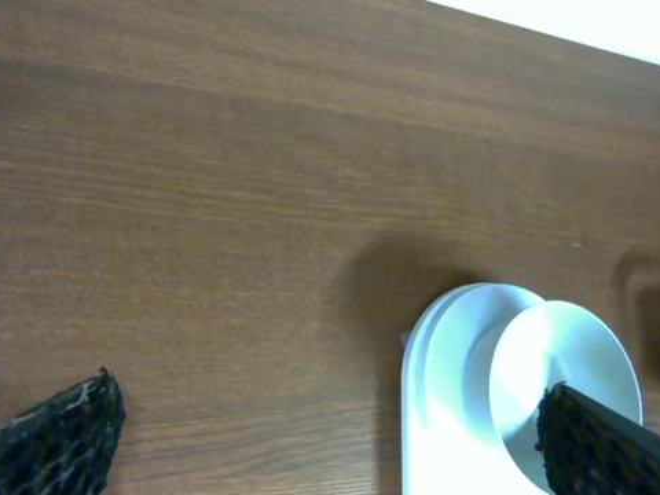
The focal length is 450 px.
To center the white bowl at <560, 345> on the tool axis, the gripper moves 161 mm right and 133 mm down.
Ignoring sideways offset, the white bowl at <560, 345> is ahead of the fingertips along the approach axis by 188 mm.
